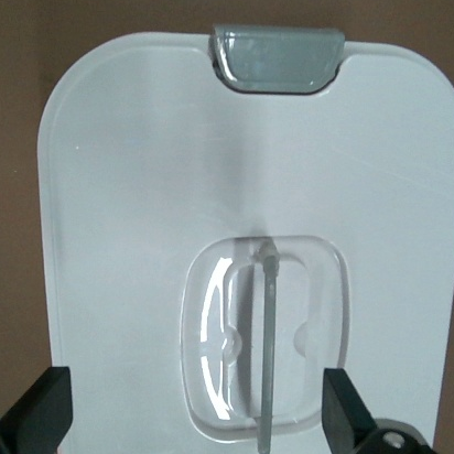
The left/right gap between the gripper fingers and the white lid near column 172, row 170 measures 1.6 cm to the left.
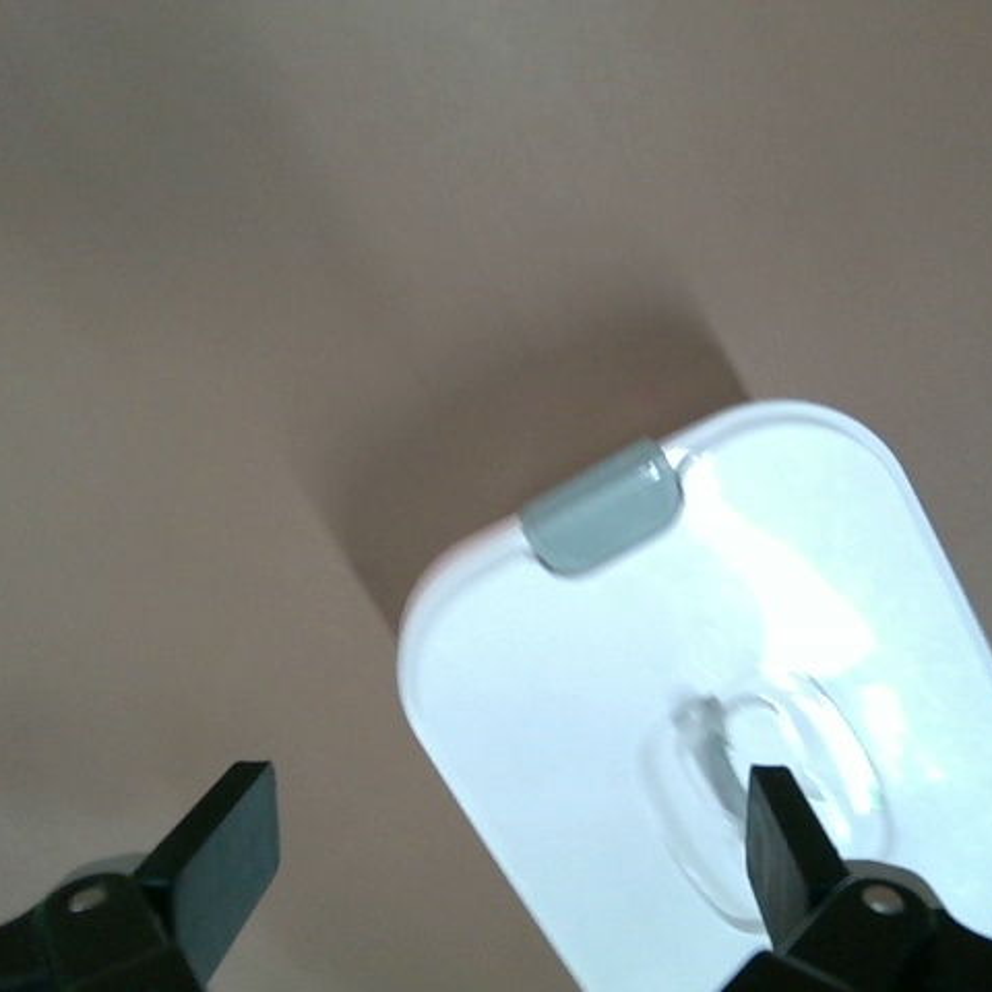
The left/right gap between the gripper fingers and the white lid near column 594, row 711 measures 2.4 cm to the right.
